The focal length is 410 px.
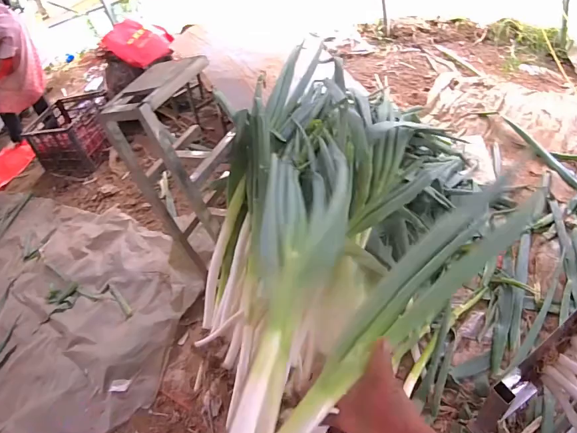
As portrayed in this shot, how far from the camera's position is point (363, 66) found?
1954 mm

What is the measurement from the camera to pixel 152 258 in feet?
4.432

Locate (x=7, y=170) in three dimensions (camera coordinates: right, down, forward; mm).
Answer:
(-1716, -297, 2067)

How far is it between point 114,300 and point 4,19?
151.9 centimetres

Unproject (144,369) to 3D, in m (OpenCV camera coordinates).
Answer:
(-0.415, 0.431, 1.064)

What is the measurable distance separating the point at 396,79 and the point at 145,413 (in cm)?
171.7

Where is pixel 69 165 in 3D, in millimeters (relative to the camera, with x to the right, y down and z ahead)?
(-1112, -267, 1863)

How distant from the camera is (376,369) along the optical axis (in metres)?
0.347

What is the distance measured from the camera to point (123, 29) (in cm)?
183.8

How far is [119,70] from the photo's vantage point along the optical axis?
72.05 inches

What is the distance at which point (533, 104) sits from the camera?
1436 millimetres

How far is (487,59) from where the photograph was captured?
5.993ft

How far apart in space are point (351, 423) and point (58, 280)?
138.9 cm

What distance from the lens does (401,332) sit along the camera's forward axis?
1.296ft

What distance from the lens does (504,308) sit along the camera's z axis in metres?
0.918
